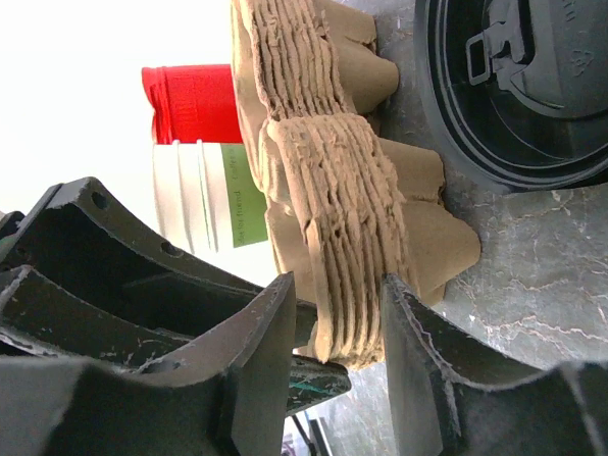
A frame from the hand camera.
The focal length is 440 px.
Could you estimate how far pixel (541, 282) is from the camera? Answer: 14.8 cm
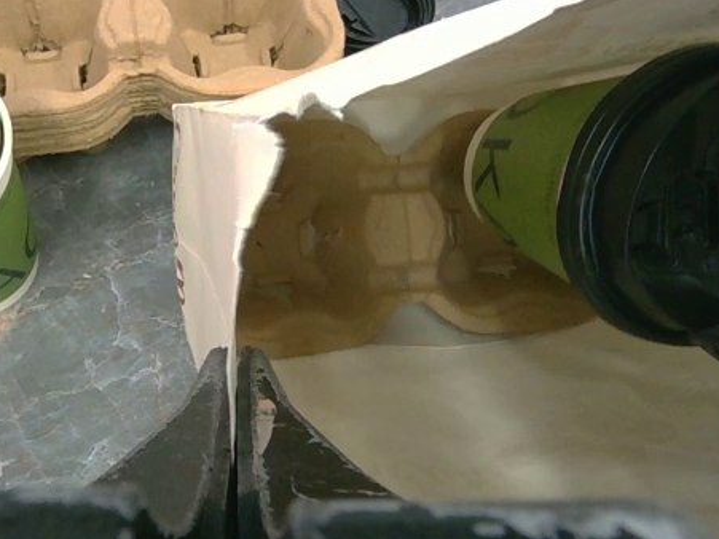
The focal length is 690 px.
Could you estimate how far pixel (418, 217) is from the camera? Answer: 33.6 cm
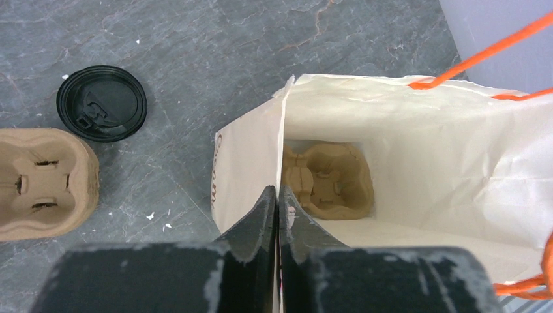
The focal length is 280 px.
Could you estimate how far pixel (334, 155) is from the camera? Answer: 37.2 cm
